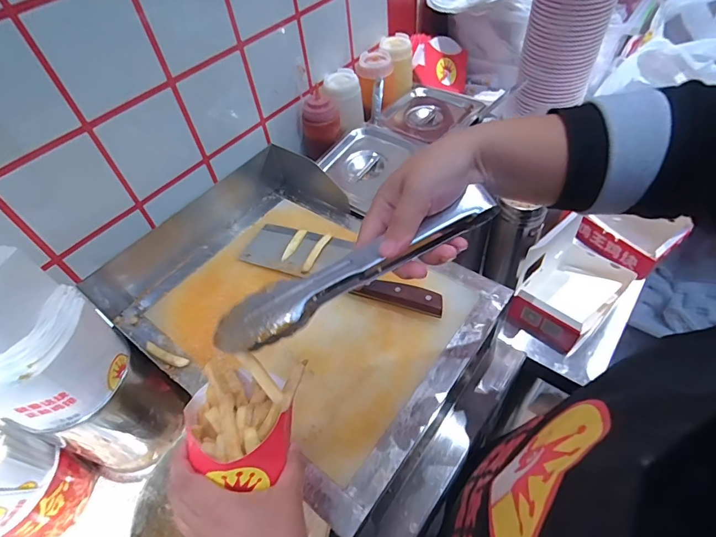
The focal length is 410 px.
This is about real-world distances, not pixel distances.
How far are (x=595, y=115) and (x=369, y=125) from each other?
18.84 inches

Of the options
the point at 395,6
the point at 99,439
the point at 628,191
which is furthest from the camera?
the point at 395,6

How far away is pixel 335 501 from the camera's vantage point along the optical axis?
386mm

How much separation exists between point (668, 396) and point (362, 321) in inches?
13.12

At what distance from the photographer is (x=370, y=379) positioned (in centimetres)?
45.8

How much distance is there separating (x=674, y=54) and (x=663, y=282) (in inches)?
18.03

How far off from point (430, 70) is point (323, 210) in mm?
438

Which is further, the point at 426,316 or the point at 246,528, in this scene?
the point at 426,316

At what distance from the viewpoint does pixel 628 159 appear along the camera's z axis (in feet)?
0.983

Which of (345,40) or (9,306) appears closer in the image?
(9,306)

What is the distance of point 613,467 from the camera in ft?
0.591

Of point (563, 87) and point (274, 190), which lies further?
point (563, 87)

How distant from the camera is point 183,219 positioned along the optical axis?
2.000 feet

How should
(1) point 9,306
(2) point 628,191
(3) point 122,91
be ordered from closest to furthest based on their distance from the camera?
(2) point 628,191 → (1) point 9,306 → (3) point 122,91

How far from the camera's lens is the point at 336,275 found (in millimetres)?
307

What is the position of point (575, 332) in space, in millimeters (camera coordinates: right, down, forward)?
(300, 89, 563)

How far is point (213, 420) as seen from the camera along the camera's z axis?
33.0 cm

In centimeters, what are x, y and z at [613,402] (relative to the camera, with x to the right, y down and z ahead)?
(15.4, 8.1, 24.6)

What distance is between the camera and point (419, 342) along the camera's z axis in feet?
1.582

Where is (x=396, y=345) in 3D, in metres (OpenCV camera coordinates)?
(0.045, 0.091, 0.483)

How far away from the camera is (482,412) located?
544 millimetres

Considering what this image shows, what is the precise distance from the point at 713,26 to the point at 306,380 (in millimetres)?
963

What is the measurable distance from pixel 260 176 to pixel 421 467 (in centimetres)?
50.0
